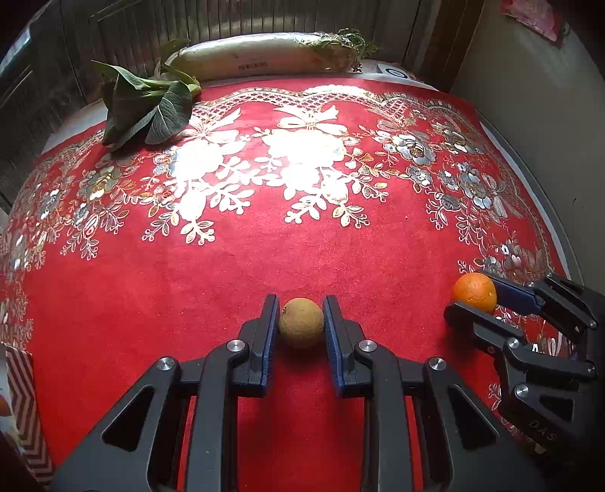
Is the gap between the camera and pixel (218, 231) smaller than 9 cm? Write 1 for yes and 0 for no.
0
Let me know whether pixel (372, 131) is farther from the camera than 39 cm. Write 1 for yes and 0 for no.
0
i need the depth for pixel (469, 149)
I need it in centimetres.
I'd say 23.0 cm.
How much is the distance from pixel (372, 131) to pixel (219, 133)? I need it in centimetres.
Estimated: 15.6 cm.
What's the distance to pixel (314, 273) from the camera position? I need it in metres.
0.143 m or so.
